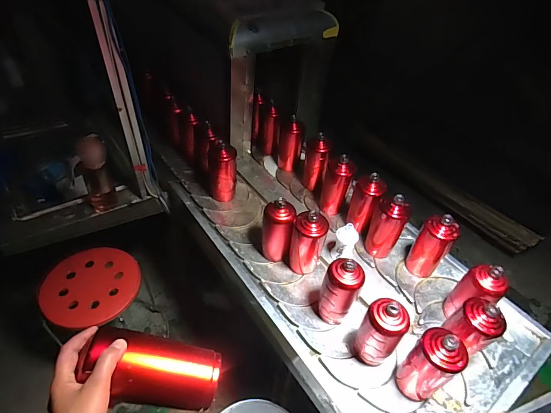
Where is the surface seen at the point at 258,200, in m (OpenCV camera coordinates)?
(-0.055, -0.018, 1.118)

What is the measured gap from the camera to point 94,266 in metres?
1.206

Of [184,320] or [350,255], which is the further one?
[184,320]

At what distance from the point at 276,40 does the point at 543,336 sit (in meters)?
1.064

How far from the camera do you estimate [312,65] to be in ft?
3.957

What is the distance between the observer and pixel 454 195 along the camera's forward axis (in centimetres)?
213.6

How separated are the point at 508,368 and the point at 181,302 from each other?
1.265 m

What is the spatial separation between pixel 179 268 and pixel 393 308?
1.139 metres

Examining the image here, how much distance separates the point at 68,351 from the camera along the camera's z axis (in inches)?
16.77

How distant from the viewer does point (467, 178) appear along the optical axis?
6.668 ft

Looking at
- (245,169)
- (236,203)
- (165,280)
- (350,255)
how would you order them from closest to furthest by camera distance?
(350,255) → (236,203) → (245,169) → (165,280)

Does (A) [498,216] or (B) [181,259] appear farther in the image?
(A) [498,216]

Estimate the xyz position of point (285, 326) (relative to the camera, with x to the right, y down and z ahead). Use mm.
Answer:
(24, 282, 815)

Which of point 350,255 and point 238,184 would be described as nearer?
point 350,255

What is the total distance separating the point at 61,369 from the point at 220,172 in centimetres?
69.3

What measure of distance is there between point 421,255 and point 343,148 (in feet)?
5.759

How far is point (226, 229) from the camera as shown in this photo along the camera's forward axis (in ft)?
3.317

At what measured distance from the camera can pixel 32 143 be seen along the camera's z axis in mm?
1304

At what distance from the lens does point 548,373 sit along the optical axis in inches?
69.03

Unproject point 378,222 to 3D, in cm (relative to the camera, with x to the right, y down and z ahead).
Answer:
(28.5, 4.4, 96.5)

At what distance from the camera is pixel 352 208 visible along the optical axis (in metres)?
1.023

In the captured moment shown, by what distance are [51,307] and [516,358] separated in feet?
4.229

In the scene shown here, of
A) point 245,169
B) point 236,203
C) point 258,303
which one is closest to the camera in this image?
point 258,303
